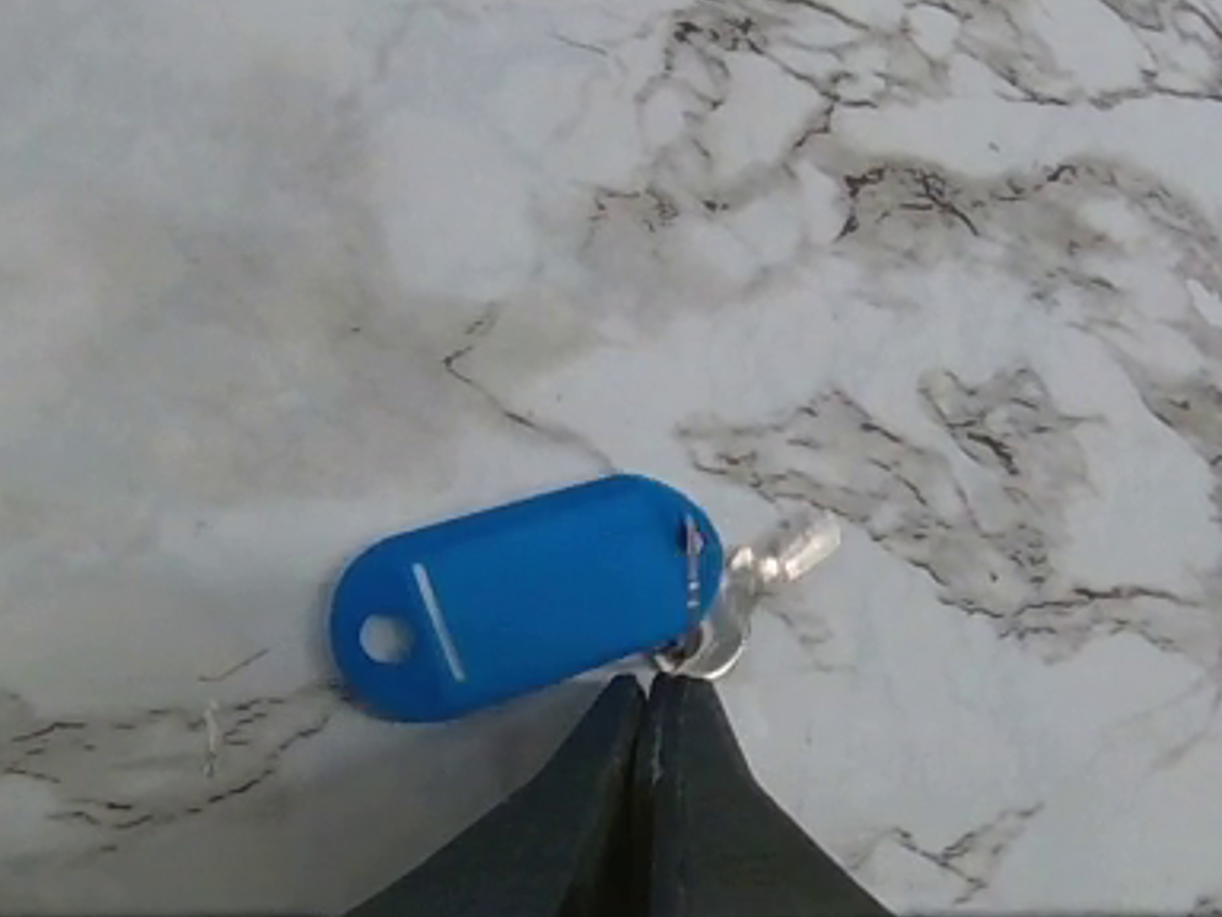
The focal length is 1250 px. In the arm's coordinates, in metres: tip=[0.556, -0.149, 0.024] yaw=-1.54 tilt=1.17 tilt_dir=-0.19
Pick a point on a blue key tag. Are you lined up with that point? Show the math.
Blue key tag: pixel (485, 609)
Spot straight below the gripper: (632, 708)
Offset right in the picture ≈ -0.021 m
Offset up in the picture ≈ 0.010 m
Picture right, in the arm's axes = (cos(yaw), sin(yaw)) = (cos(-1.54), sin(-1.54)) = (0.031, -1.000)
Picture up, in the arm's axes = (-sin(yaw), cos(yaw)) = (1.000, 0.031)
Move = offset right × picture right + offset up × picture up = -0.021 × (0.031, -1.000) + 0.010 × (1.000, 0.031) = (0.009, 0.021) m
New position = tip + move = (0.556, -0.149) + (0.009, 0.021) = (0.565, -0.128) m
Distance to move = √(0.009² + 0.021²) = 0.023 m
Lined up (within 0.02 m)? 0.023 ≥ 0.02, so no
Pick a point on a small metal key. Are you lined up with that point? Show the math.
Small metal key: pixel (803, 546)
Spot straight below the gripper: (632, 708)
Offset right in the picture ≈ 0.025 m
Offset up in the picture ≈ 0.023 m
Picture right, in the arm's axes = (cos(yaw), sin(yaw)) = (cos(-1.54), sin(-1.54)) = (0.031, -1.000)
Picture up, in the arm's axes = (-sin(yaw), cos(yaw)) = (1.000, 0.031)
Move = offset right × picture right + offset up × picture up = 0.025 × (0.031, -1.000) + 0.023 × (1.000, 0.031) = (0.024, -0.024) m
New position = tip + move = (0.556, -0.149) + (0.024, -0.024) = (0.580, -0.173) m
Distance to move = √(0.024² + (-0.024)²) = 0.034 m
Lined up (within 0.02 m)? 0.034 ≥ 0.02, so no
